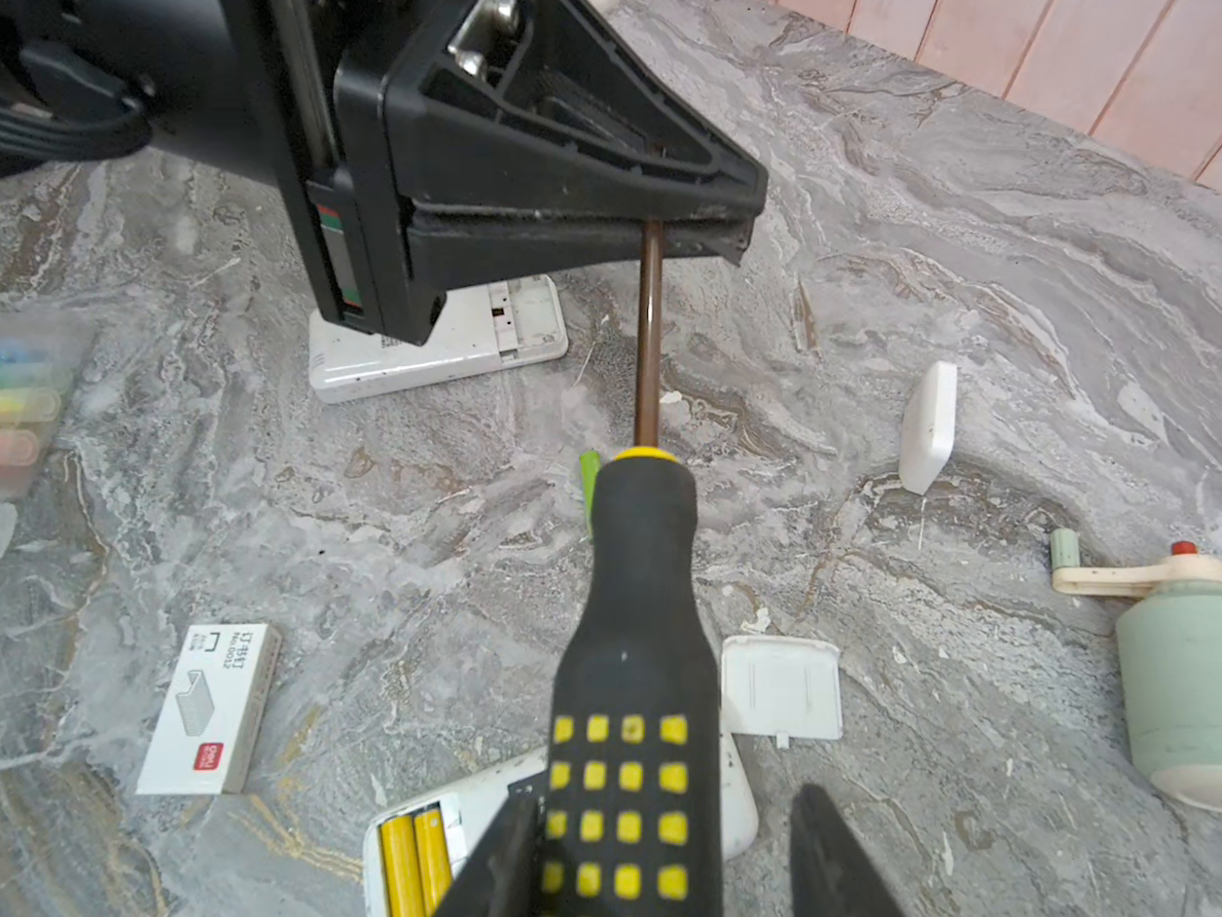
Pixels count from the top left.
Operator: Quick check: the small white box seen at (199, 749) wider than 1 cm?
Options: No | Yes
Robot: Yes
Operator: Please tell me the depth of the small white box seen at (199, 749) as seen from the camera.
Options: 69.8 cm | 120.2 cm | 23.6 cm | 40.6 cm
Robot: 23.6 cm
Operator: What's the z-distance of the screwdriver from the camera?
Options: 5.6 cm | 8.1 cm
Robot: 8.1 cm
